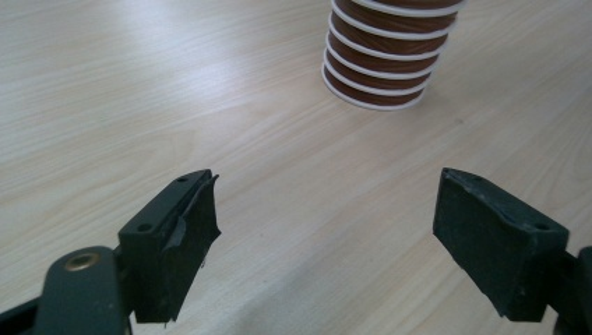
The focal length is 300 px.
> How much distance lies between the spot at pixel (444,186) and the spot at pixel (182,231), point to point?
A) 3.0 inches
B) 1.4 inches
A)
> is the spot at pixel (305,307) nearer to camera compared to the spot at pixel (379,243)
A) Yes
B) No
A)
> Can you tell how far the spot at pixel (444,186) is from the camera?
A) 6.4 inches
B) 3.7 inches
B)
